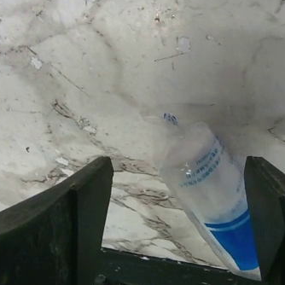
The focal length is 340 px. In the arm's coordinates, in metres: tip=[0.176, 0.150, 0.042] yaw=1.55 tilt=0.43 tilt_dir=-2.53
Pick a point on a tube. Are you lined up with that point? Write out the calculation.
Tube: pixel (209, 197)
Going straight down, the gripper lands at: (184, 147)
Gap right in the image ≈ 0.013 m
Gap up in the image ≈ -0.021 m
Image right, in the arm's axes = (cos(yaw), sin(yaw)) = (cos(1.55), sin(1.55)) = (0.021, 1.000)
Image up, in the arm's axes = (-sin(yaw), cos(yaw)) = (-1.000, 0.021)
Move = gap right × image right + gap up × image up = 0.013 × (0.021, 1.000) + (-0.021) × (-1.000, 0.021) = (0.021, 0.013) m
New position = tip + move = (0.176, 0.150) + (0.021, 0.013) = (0.197, 0.163) m
Distance to move = √(0.021² + 0.013²) = 0.025 m
Lined up (within 0.02 m)? 0.025 ≥ 0.02, so no
